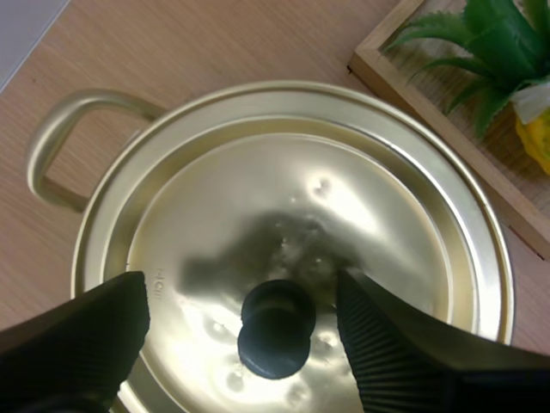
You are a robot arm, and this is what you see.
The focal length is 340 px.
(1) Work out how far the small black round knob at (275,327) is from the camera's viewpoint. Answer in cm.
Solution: About 10.3 centimetres
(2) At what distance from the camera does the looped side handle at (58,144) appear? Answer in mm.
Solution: About 112 millimetres
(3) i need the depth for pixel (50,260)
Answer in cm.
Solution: About 21.3 centimetres
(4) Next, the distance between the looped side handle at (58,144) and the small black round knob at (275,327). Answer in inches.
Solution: About 3.7 inches
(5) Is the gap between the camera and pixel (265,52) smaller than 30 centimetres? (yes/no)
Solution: Yes
